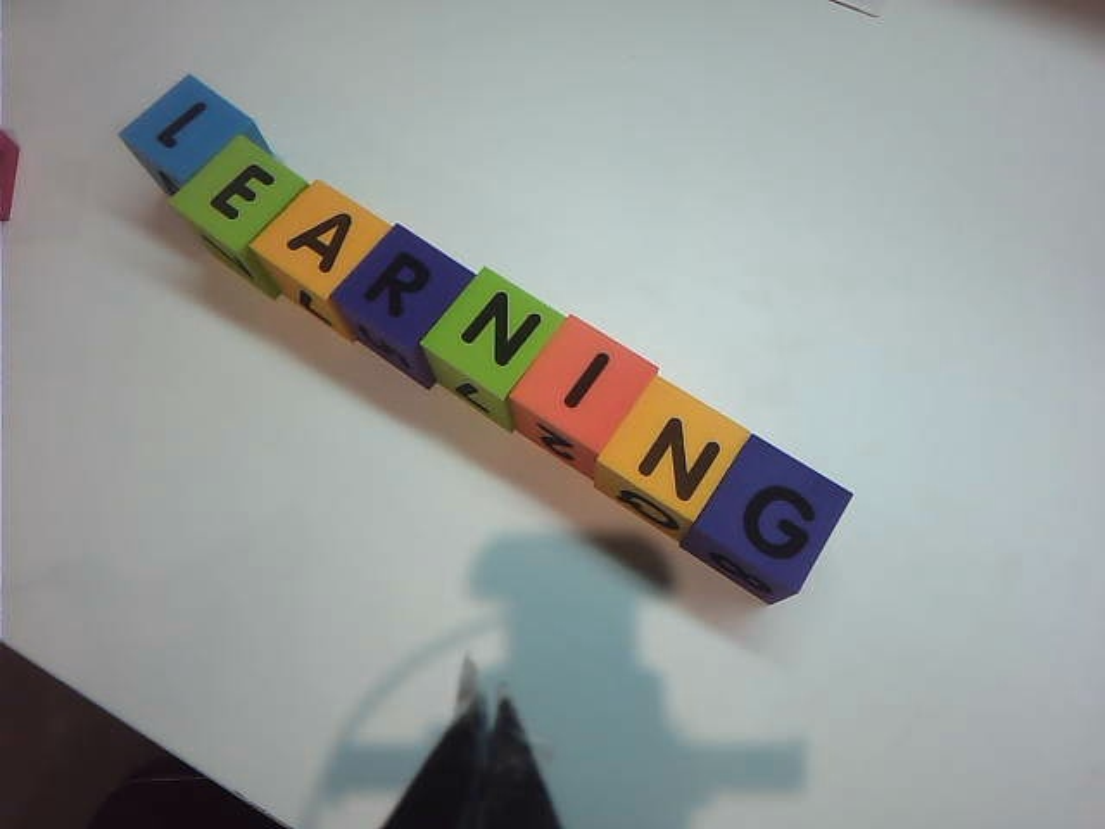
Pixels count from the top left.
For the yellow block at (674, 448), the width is 5.0 cm.
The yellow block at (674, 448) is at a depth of 34.9 cm.
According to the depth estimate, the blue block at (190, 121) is 41.0 cm from the camera.
